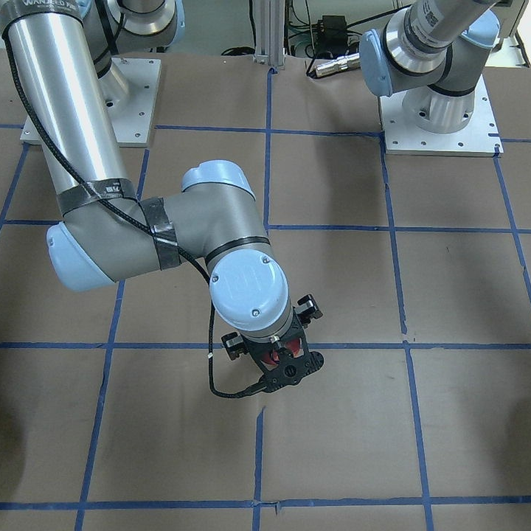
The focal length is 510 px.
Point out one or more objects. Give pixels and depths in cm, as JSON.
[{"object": "black power adapter", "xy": [331, 35], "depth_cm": 223.4}]
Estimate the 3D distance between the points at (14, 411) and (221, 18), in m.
2.045
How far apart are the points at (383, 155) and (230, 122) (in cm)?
33.4
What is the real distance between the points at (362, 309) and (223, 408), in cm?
28.7
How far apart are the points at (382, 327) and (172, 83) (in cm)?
72.4
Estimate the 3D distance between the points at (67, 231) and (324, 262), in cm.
49.9
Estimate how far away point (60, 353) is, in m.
0.829
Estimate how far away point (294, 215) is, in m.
0.987
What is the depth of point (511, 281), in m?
0.939
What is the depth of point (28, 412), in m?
0.780
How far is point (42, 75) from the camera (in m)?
0.521
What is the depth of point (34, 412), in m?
0.781
